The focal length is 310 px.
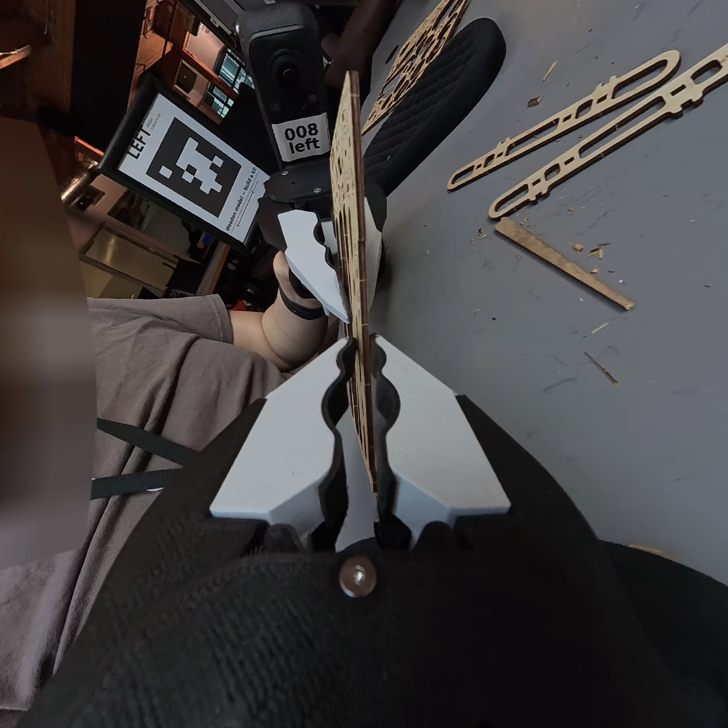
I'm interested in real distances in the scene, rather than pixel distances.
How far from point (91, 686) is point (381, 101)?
636 mm

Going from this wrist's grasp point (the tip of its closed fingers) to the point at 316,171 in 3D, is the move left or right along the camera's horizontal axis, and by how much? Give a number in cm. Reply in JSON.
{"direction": "left", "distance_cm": 3.5}

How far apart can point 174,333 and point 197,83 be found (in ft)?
22.78

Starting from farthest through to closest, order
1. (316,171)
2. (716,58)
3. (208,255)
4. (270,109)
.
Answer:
(208,255)
(316,171)
(270,109)
(716,58)

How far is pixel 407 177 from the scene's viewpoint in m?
0.31

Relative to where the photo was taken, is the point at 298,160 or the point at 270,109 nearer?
the point at 270,109

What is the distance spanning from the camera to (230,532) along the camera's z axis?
0.198 ft

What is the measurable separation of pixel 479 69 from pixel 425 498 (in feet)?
1.10

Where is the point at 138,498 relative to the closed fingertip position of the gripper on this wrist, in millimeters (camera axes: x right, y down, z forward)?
(-187, 126, 102)

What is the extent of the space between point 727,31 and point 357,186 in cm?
17.0

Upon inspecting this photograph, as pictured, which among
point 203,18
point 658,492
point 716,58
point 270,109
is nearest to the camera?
point 658,492

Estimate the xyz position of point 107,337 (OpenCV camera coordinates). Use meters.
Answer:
(-0.281, -0.029, 0.334)

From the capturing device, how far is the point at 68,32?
144.16 inches

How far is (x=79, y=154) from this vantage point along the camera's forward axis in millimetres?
4725

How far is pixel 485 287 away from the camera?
0.18m

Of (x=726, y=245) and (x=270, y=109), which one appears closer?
(x=726, y=245)

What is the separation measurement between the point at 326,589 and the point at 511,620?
28mm

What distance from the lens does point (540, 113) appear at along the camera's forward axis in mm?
196

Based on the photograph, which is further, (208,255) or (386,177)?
(208,255)

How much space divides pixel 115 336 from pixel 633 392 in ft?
1.43

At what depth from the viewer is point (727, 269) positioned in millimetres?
99

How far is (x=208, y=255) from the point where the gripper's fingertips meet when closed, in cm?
552.4

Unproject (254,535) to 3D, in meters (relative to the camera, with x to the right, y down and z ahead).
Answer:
(-0.021, 0.034, 0.060)

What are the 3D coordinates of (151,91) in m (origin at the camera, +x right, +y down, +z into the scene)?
(-0.445, -0.569, 0.639)

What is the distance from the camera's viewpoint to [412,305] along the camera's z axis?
0.22m

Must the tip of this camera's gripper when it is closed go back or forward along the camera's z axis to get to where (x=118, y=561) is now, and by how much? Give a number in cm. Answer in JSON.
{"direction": "back", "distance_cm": 9.7}

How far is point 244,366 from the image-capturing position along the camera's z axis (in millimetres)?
370
